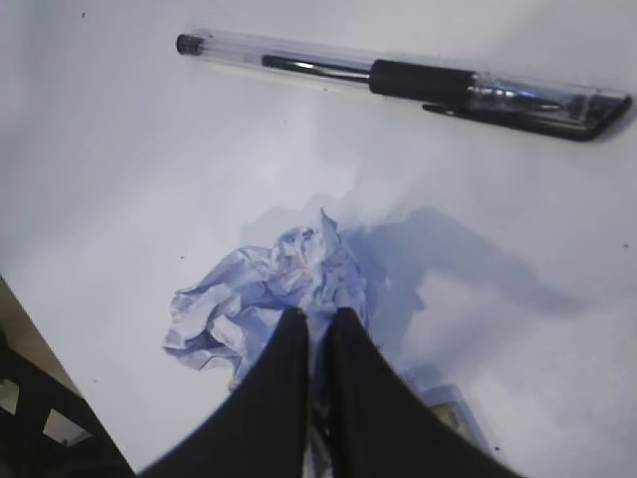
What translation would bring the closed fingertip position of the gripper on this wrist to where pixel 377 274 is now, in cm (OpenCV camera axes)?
(2.0, -0.7, 4.5)

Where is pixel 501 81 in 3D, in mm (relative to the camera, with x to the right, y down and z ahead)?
(49, -38, 134)

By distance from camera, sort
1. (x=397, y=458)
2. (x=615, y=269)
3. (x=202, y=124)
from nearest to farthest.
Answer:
(x=397, y=458) < (x=615, y=269) < (x=202, y=124)

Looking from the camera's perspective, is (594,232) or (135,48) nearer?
(594,232)

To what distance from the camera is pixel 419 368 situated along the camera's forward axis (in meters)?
0.162

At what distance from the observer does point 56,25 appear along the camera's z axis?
0.787 ft

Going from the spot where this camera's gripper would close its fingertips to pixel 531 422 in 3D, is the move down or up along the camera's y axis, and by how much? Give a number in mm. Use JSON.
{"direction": "down", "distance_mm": 34}

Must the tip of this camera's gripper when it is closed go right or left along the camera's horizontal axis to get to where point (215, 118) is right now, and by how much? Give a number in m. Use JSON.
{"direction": "left", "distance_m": 0.041}

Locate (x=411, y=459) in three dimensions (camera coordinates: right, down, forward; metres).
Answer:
(0.011, 0.030, 0.062)

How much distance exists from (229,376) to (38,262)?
0.139 m

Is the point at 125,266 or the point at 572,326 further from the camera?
the point at 125,266

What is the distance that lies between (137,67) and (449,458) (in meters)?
0.204

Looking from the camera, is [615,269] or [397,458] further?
[615,269]

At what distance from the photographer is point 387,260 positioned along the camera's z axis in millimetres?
164

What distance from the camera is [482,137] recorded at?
143mm

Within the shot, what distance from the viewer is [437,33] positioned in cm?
14.7

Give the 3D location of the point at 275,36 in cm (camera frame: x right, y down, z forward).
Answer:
(-1.6, -6.6, 17.6)

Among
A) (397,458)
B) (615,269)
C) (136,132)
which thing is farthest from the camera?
(136,132)

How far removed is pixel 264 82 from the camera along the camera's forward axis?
181 millimetres

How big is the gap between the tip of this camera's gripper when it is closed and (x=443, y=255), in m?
0.053

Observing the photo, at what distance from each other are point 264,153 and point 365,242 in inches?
2.05

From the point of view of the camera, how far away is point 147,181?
21.9cm

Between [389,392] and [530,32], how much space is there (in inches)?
4.18

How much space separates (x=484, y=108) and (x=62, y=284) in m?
0.230

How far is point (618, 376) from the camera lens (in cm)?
13.3

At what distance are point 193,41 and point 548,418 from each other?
0.178 m

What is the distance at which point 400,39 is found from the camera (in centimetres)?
15.3
